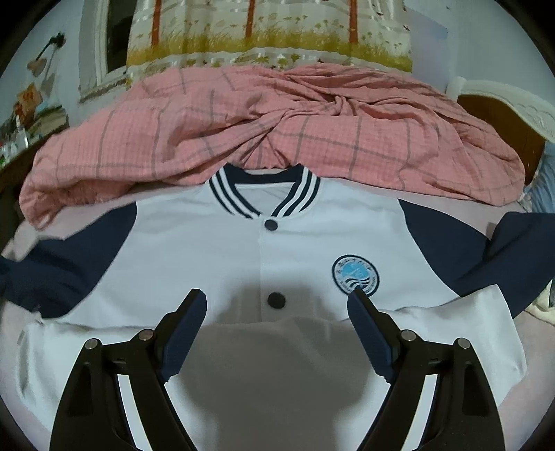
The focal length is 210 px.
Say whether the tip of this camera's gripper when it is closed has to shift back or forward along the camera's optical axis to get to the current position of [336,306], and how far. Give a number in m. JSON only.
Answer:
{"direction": "forward", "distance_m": 0.069}

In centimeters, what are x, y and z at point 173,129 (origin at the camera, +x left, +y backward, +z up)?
(18.5, -31.9, 18.7)

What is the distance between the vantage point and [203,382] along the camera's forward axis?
13.1 centimetres

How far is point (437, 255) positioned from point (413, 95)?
1.739ft

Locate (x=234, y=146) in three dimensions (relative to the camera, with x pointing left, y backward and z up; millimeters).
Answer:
(81, -378, 167)

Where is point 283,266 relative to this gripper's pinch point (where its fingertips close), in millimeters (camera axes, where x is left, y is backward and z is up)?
(-6, -104, 1)

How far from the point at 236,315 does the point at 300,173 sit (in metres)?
0.255

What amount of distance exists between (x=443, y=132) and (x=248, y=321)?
0.585 metres

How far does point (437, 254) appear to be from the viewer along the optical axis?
0.238 metres

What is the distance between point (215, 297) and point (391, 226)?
0.254 meters

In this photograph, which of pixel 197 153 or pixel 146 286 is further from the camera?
pixel 197 153

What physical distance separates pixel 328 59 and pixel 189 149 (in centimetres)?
76.2

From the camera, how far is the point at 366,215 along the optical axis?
29.4cm

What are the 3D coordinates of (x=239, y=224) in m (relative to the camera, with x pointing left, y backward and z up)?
(0.050, -0.284, 0.013)

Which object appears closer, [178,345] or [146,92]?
[178,345]

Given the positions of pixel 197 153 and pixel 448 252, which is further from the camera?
pixel 197 153

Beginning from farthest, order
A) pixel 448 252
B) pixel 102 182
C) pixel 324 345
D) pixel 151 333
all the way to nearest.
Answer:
pixel 102 182 > pixel 448 252 > pixel 324 345 > pixel 151 333

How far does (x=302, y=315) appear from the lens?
190 mm

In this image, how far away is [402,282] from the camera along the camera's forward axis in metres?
0.218

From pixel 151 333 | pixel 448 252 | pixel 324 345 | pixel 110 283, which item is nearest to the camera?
pixel 151 333

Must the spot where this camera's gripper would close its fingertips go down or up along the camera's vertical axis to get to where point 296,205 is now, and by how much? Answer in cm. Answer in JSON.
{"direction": "up", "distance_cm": 7.7}

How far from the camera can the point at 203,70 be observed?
42.6 cm

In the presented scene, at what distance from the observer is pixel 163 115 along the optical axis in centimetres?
30.9

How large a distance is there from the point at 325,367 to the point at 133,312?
0.635ft

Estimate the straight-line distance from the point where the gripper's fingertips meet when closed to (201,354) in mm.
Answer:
90

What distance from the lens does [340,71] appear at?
17.71 inches

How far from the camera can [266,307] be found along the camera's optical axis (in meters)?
0.195
